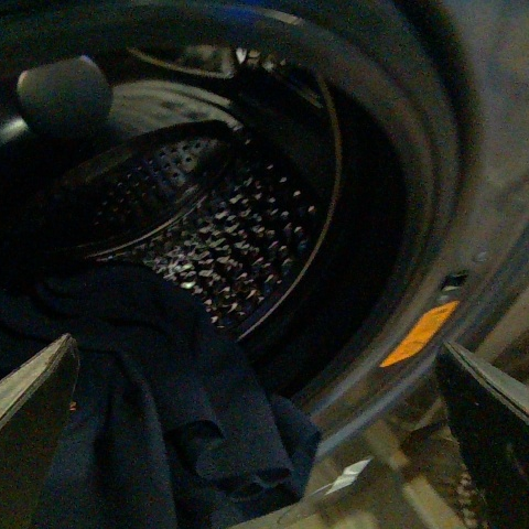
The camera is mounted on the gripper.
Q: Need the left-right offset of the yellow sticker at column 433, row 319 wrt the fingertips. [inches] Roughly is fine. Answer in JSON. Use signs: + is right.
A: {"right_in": 6}
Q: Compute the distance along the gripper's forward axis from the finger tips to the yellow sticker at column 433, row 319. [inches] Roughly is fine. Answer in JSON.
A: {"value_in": 8}
